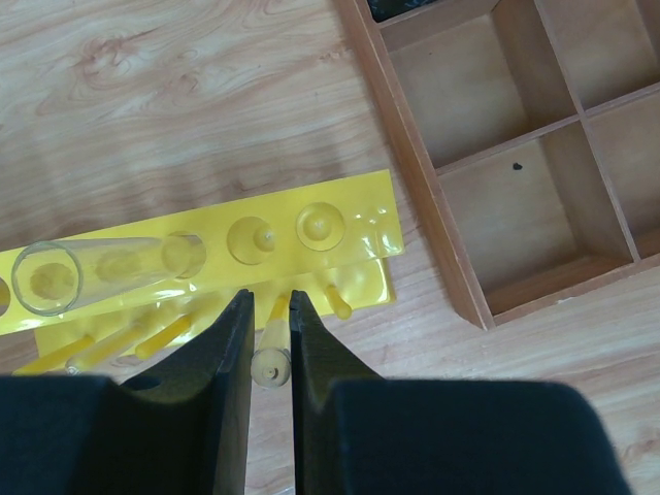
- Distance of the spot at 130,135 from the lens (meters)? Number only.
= 0.281
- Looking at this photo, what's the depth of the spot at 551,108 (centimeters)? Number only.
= 26.2
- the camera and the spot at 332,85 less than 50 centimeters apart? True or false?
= true
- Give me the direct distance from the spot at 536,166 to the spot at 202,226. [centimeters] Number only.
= 21.2
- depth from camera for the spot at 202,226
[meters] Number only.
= 0.195
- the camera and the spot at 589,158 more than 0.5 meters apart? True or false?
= false
